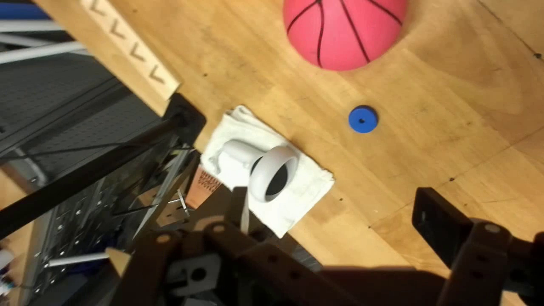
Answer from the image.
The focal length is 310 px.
<question>How far apart are the white controller seen at (272, 174) and the cloth seen at (298, 208) in real space, point to point?</question>
<answer>Around 147 mm</answer>
<question>I'm wondering how far pixel (414, 194) is from pixel (525, 119).</question>
<answer>Around 163 mm</answer>
<question>Is pixel (413, 116) or pixel (33, 272) the nearer one?</question>
<answer>Pixel (413, 116)</answer>
<question>Which is nearer to the camera, would you say: the cloth seen at (298, 208) or pixel (414, 194)?</question>
<answer>Pixel (414, 194)</answer>
<question>Of pixel (117, 154) and pixel (525, 119), is the latter farther from the camera? Reply YES or NO.</question>
<answer>NO</answer>
<question>how far is it pixel (117, 154) to pixel (413, 116)</question>
<answer>Around 411 mm</answer>
<question>Find the distance between the white controller seen at (272, 174) and the camera.</question>
<answer>Around 441 mm</answer>
<question>Taking depth into account, what's the distance between pixel (33, 272) and pixel (432, 185)?</question>
<answer>Around 1741 mm</answer>
